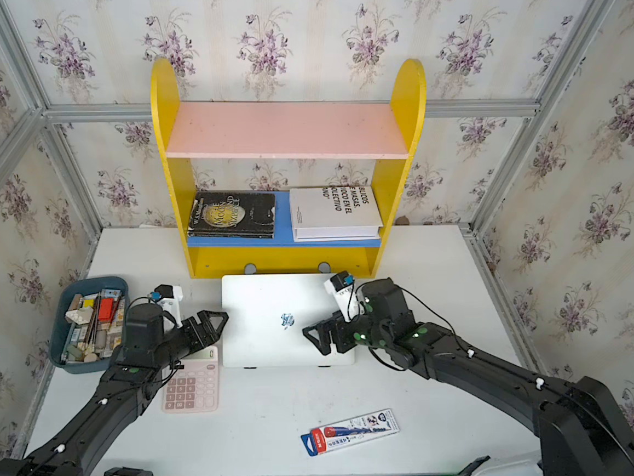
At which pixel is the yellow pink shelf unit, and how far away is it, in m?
(269, 186), 1.175 m
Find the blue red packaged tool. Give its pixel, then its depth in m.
(362, 428), 0.836 m
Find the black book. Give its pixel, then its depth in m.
(214, 214), 1.042 m
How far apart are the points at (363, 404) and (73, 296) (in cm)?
75.2
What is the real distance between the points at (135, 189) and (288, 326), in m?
0.625
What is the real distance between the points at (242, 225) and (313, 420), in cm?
48.9
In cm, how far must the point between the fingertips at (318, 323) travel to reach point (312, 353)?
7.8
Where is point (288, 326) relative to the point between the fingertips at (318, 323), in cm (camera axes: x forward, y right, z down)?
6.2, -6.1, 1.6
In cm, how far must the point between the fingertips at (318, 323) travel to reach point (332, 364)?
13.8
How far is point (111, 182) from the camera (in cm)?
115.6
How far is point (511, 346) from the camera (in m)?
0.977
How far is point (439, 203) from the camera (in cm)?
123.0
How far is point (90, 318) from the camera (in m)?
0.985
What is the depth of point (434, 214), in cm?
126.3
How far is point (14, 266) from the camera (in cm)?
89.3
